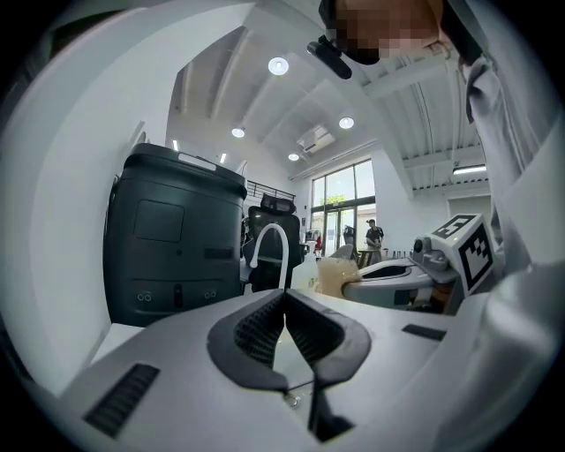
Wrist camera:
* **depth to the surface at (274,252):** 1.06 m
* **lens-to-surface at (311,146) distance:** 5.28 m
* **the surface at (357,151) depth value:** 4.80 m
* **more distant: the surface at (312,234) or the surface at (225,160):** the surface at (312,234)
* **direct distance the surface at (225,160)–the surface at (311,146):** 3.91 m
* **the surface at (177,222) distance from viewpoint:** 0.37 m
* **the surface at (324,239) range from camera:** 6.42 m
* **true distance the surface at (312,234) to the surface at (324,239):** 0.68 m
